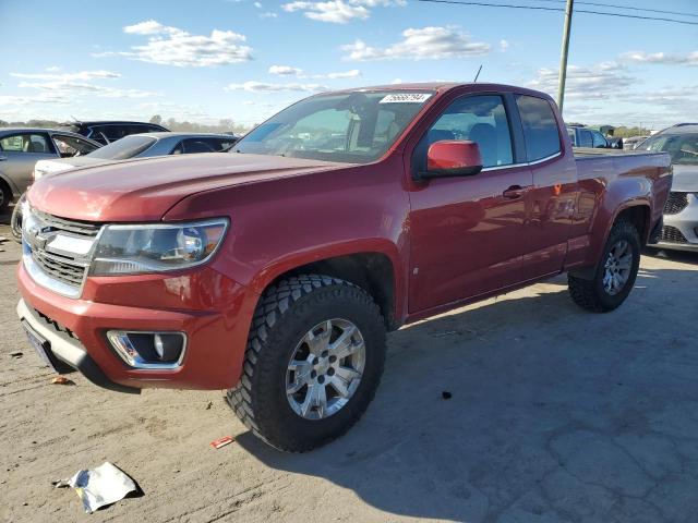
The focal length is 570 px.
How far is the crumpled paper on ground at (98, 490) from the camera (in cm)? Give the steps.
Endpoints: (82, 506), (134, 481)
Actual span ≈ 26.7 cm
Span in the image = sqrt((134 - 82)^2 + (506 - 481)^2) = 58 px
Distance from the camera = focal length * actual span / span in the image = 570 * 26.7 / 58 = 262.4 cm
